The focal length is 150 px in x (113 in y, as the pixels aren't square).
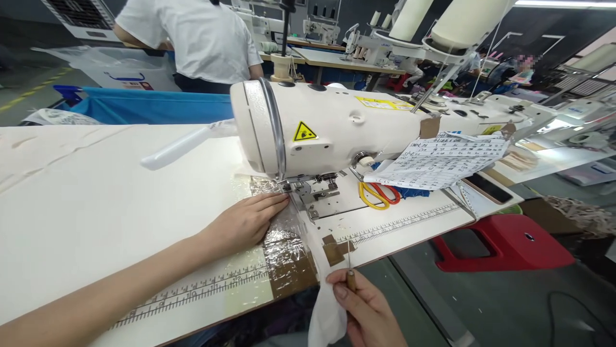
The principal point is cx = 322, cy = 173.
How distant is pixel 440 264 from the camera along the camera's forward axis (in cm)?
96.4

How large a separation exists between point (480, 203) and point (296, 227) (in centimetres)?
46.7

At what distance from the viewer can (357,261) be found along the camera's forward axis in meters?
0.245

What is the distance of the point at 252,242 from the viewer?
0.701 feet

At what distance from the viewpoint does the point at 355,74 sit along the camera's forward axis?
69.16 inches

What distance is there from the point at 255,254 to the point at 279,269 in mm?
46

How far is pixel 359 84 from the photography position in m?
1.631

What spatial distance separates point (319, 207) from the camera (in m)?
0.306

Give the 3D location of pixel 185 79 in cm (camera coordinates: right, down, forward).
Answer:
(-72.4, -66.0, 80.3)

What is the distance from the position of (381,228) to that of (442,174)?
0.572 feet

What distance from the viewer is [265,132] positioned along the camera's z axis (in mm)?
113

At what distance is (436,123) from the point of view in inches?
6.69

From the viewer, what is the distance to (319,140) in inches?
5.10

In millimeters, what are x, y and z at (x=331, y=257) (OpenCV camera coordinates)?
(15, 179, 245)

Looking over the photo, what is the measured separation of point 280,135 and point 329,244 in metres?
0.250

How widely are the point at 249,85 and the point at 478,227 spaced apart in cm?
119.4

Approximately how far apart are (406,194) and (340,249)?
9.05 inches

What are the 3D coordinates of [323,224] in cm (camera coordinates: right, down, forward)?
(0.3, 12.7, 28.4)
